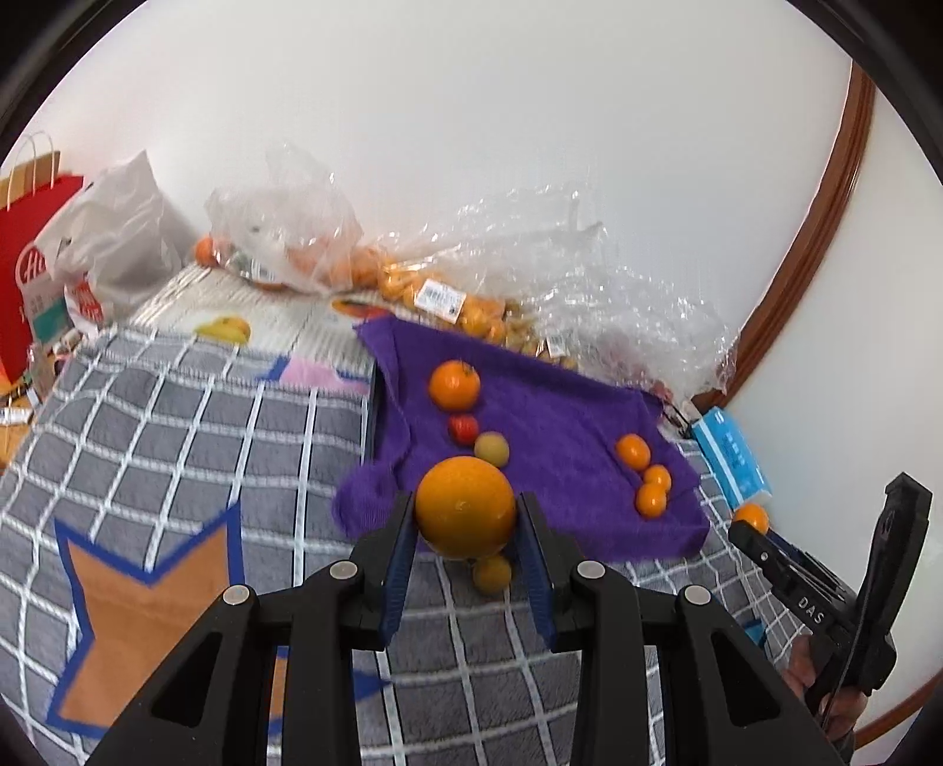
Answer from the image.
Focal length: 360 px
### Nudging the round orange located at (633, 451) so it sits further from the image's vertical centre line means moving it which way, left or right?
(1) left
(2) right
2

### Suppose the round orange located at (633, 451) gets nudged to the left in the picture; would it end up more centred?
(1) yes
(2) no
1

